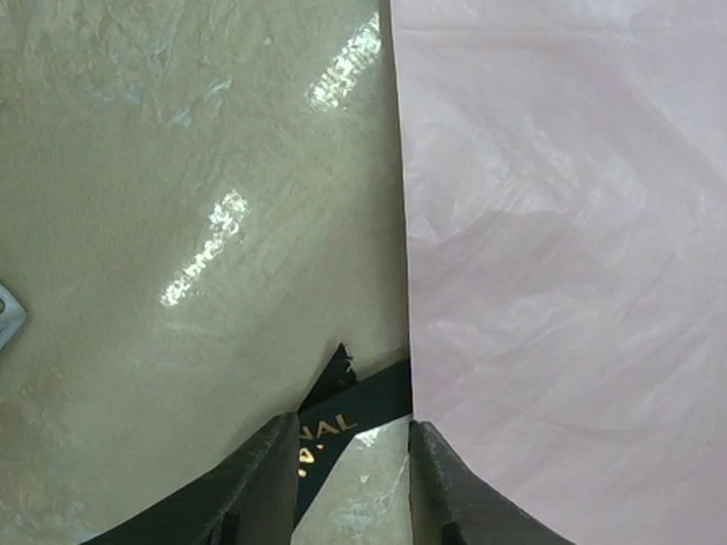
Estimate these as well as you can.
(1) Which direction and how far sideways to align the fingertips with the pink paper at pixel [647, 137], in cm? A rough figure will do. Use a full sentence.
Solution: Lining my fingers up with the pink paper takes a sideways move of 10 cm to the right.
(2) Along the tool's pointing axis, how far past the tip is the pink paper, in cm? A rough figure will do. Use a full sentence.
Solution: Only counting the approach direction, the pink paper is forward of the fingertip plane by 12 cm.
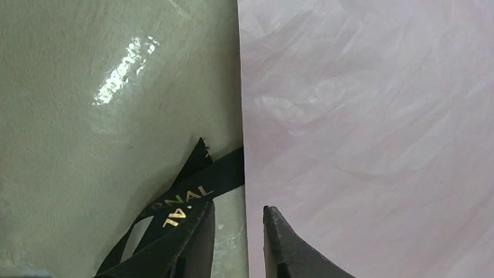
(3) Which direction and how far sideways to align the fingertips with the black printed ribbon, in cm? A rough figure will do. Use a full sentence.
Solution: Lining my fingers up with the black printed ribbon takes a sideways move of 2 cm to the left.
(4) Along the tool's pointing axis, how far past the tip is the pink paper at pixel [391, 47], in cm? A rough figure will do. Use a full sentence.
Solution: Only counting the approach direction, the pink paper is forward of the fingertip plane by 8 cm.
